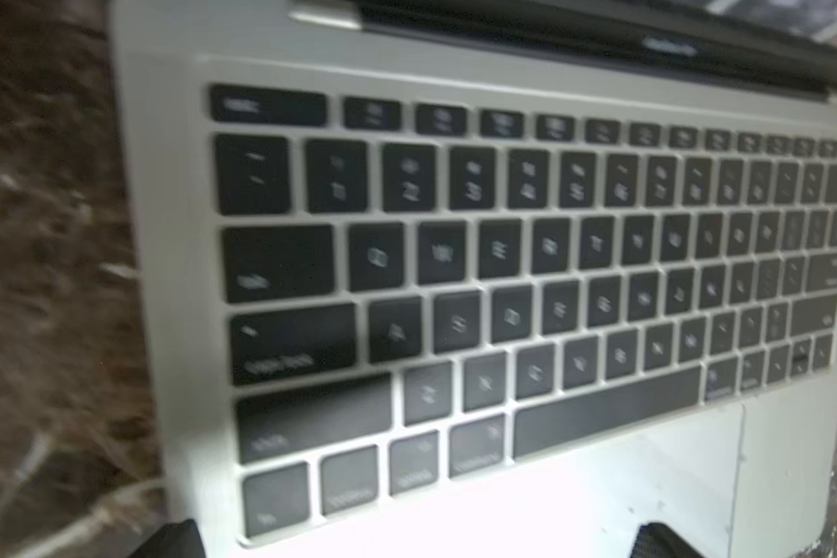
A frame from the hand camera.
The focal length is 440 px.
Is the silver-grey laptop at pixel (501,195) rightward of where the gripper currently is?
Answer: yes
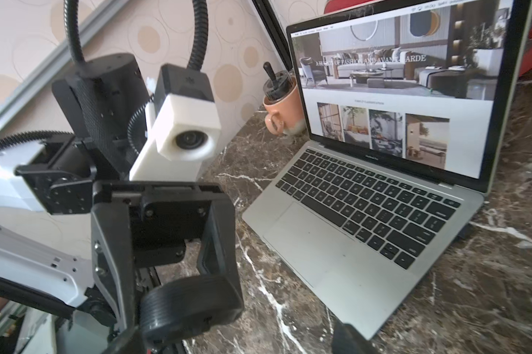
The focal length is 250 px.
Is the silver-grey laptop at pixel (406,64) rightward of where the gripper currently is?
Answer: yes
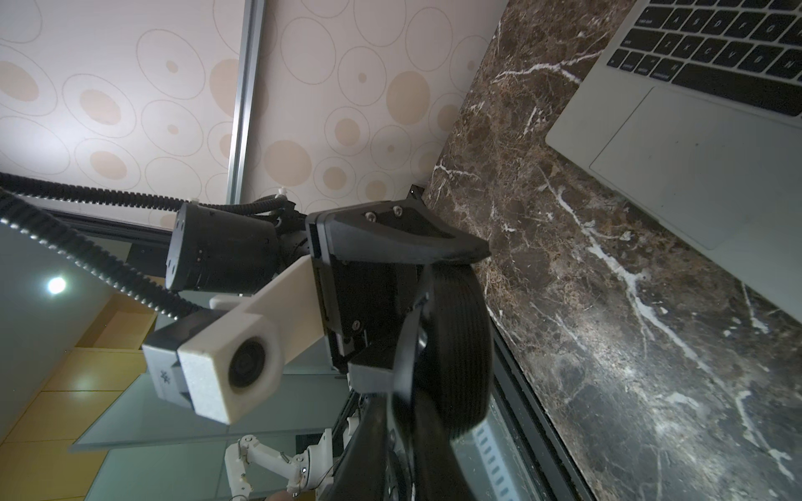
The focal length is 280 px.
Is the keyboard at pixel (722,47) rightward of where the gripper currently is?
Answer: yes
